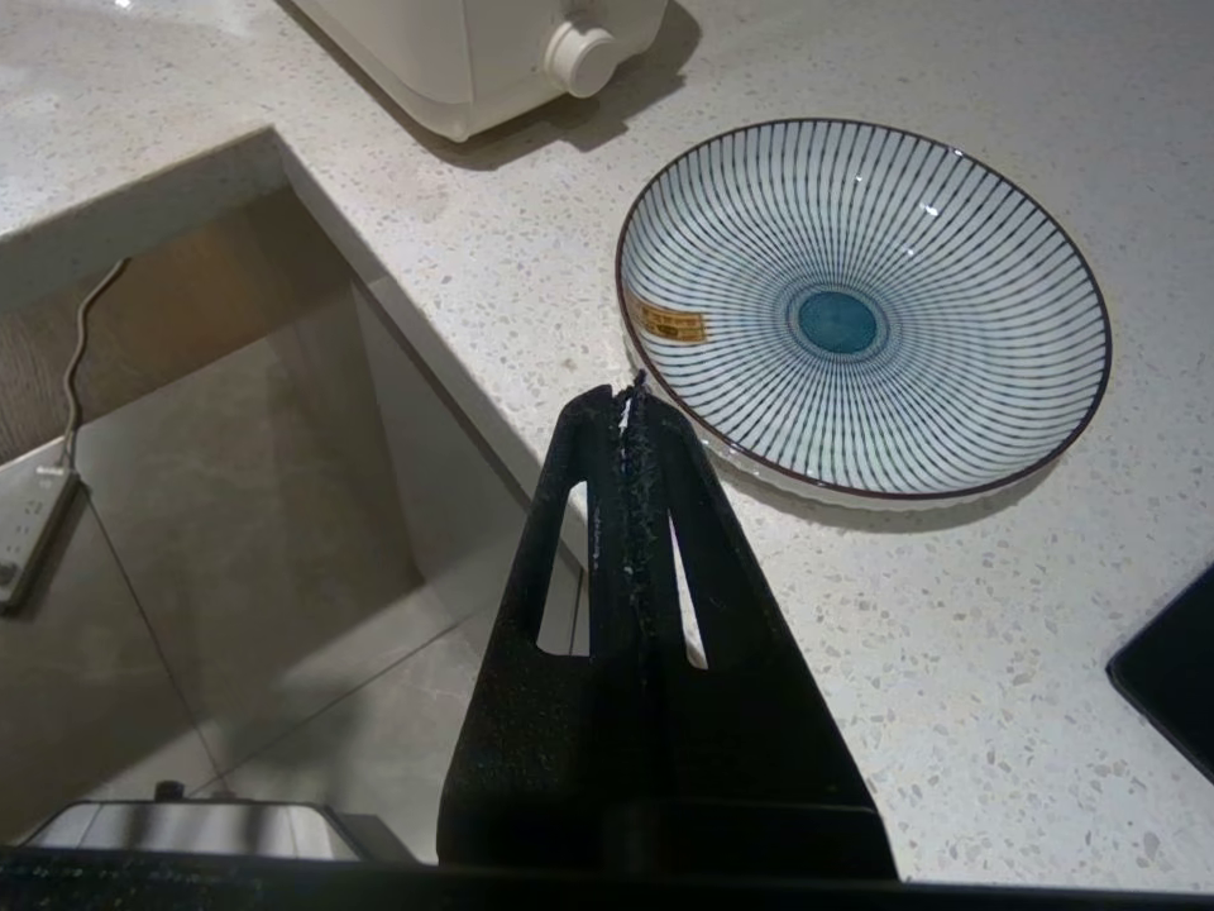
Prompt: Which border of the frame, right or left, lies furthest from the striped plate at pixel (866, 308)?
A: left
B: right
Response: A

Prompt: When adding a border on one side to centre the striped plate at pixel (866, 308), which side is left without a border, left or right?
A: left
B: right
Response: A

